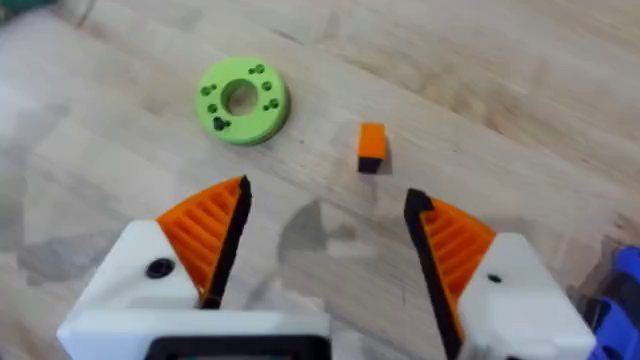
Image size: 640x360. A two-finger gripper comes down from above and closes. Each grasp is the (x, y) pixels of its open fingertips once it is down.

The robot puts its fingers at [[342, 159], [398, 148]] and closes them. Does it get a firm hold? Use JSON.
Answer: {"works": true}

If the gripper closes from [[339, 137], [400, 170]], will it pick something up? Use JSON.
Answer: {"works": true}

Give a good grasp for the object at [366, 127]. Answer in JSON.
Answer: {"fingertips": [[345, 141], [395, 145]]}

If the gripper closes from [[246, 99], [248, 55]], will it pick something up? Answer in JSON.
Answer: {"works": true}

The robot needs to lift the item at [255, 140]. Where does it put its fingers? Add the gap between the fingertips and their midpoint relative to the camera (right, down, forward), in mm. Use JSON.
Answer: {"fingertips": [[246, 103], [286, 69]], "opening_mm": 52, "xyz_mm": [-58, -88, 365]}

